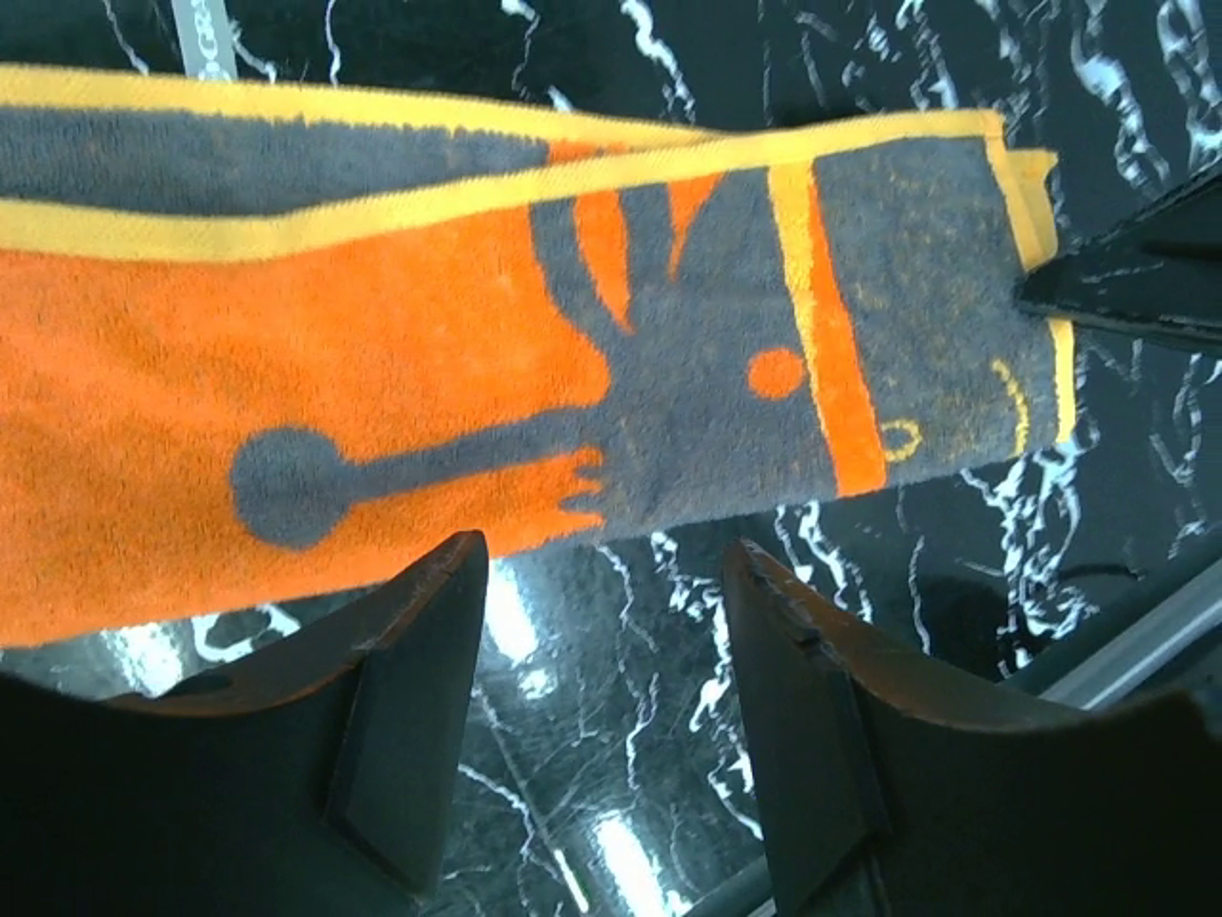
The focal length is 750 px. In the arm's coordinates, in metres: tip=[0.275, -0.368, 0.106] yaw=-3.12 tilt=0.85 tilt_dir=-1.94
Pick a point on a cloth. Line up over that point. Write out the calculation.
Cloth: pixel (325, 329)
Going straight down, the gripper lands at: (502, 505)
Offset right in the picture ≈ -0.047 m
Offset up in the picture ≈ 0.049 m
Picture right, in the arm's axes = (cos(yaw), sin(yaw)) = (cos(-3.12), sin(-3.12)) = (-1.000, -0.022)
Picture up, in the arm's axes = (-sin(yaw), cos(yaw)) = (0.022, -1.000)
Move = offset right · picture right + offset up · picture up = -0.047 · (-1.000, -0.022) + 0.049 · (0.022, -1.000) = (0.048, -0.048) m
New position = tip + move = (0.275, -0.368) + (0.048, -0.048) = (0.323, -0.416) m
Distance to move = √(0.048² + (-0.048)²) = 0.068 m
Lined up before moving (within 0.02 m)? 0.068 ≥ 0.02, so no
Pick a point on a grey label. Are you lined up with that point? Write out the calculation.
Grey label: pixel (197, 39)
Going straight down, the gripper lands at: (502, 505)
Offset right in the picture ≈ -0.076 m
Offset up in the picture ≈ 0.122 m
Picture right, in the arm's axes = (cos(yaw), sin(yaw)) = (cos(-3.12), sin(-3.12)) = (-1.000, -0.022)
Picture up, in the arm's axes = (-sin(yaw), cos(yaw)) = (0.022, -1.000)
Move = offset right · picture right + offset up · picture up = -0.076 · (-1.000, -0.022) + 0.122 · (0.022, -1.000) = (0.079, -0.120) m
New position = tip + move = (0.275, -0.368) + (0.079, -0.120) = (0.354, -0.488) m
Distance to move = √(0.079² + (-0.120)²) = 0.144 m
Lined up (within 0.02 m)? 0.144 ≥ 0.02, so no
